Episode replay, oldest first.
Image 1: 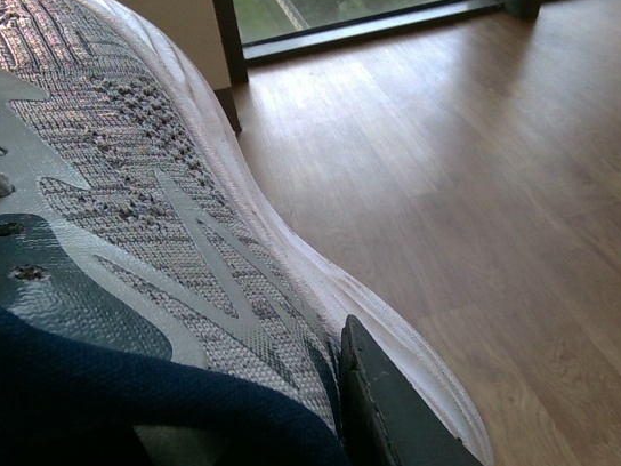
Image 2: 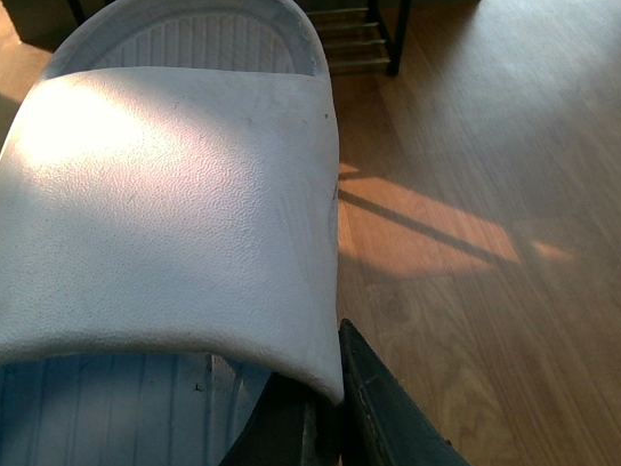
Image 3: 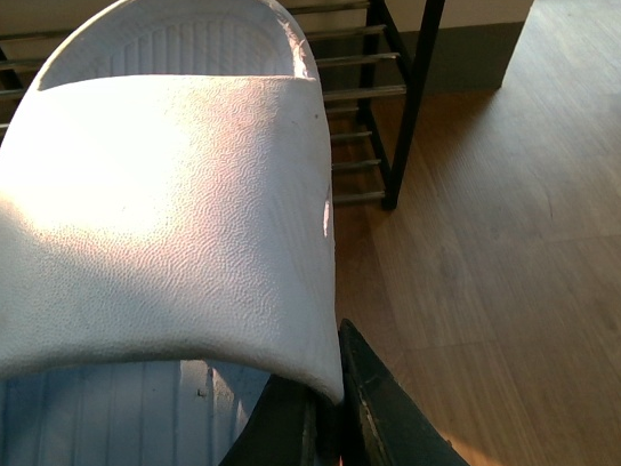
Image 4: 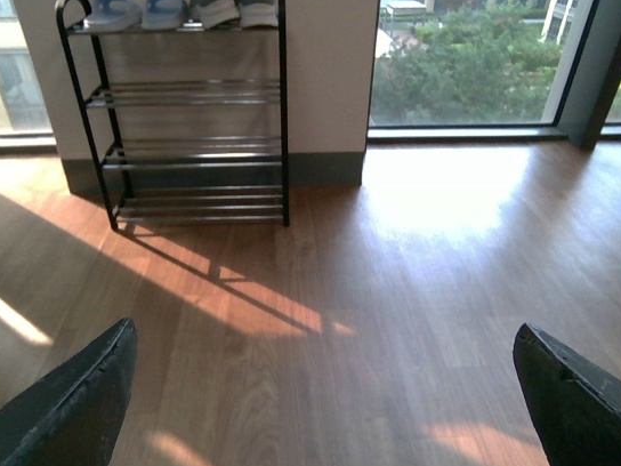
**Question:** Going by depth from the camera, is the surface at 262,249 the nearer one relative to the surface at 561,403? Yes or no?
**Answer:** no

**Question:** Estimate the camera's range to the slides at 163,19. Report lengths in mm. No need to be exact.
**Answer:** ~1048 millimetres

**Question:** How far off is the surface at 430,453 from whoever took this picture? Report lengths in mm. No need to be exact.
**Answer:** ~727 millimetres

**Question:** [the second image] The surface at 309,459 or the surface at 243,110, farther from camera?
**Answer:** the surface at 243,110

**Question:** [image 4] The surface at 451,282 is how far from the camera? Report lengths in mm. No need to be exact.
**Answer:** ~1080 millimetres

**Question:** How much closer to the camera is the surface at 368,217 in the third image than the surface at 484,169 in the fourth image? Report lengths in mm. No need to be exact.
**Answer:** 917 millimetres

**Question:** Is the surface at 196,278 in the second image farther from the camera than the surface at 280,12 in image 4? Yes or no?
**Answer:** no

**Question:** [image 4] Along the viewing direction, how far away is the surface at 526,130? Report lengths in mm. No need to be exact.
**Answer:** ~1713 millimetres

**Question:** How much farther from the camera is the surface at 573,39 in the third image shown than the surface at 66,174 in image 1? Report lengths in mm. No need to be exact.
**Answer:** 852 millimetres

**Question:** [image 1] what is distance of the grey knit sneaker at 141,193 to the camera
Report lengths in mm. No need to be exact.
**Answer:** ~93 millimetres

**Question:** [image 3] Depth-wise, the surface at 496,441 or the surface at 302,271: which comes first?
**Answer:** the surface at 302,271

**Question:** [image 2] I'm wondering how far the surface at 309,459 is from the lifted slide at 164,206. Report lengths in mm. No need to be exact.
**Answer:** ~47 millimetres

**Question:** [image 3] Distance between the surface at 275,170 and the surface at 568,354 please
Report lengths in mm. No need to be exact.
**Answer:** ~586 millimetres

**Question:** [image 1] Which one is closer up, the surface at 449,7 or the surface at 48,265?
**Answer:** the surface at 48,265

